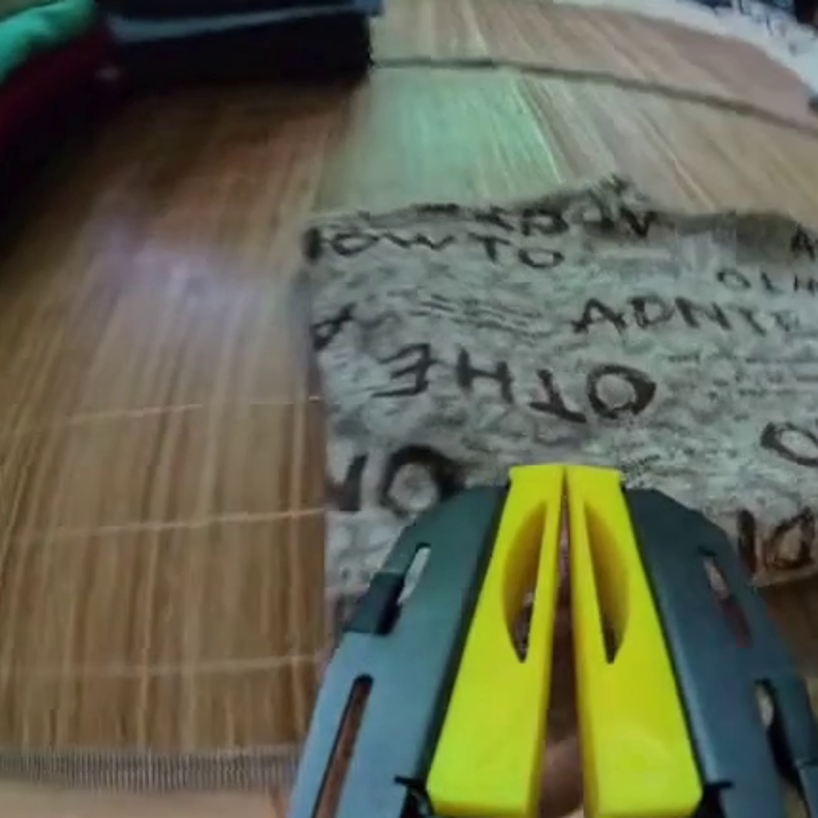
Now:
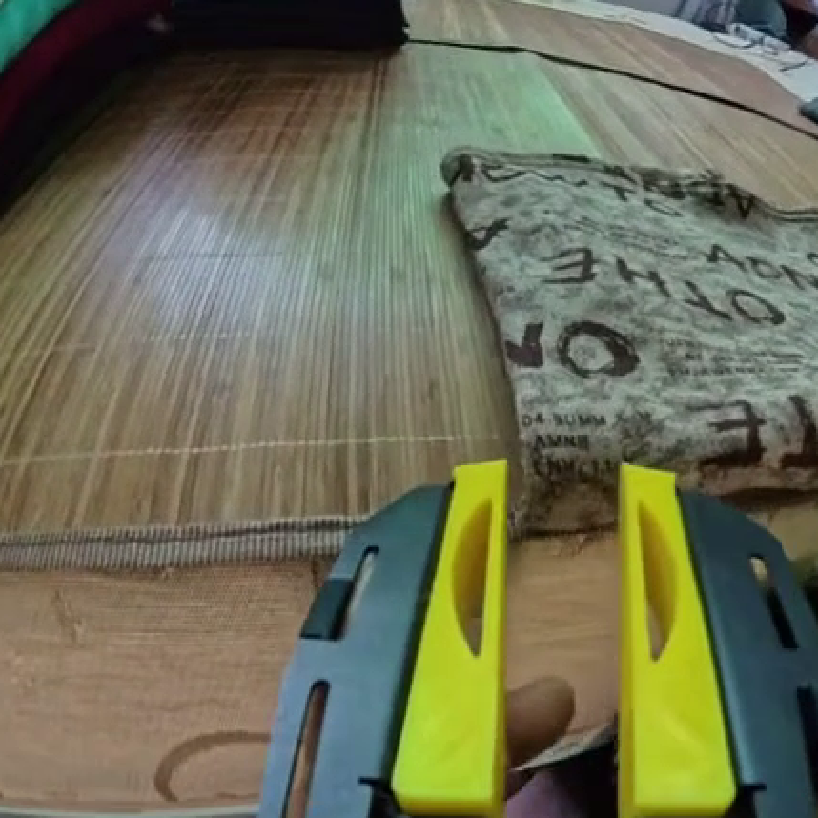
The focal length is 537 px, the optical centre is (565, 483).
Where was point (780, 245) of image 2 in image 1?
[685, 264]
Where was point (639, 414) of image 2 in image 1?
hidden
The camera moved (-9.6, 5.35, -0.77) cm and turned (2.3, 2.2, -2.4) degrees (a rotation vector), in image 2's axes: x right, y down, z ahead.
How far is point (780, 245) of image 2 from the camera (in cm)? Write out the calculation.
In image 1: (685, 264)
Lens distortion: too large to triangulate
Depth ≈ 41.5 cm
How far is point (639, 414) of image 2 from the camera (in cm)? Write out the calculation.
In image 1: hidden, so can't triangulate
Depth ≈ 21.2 cm
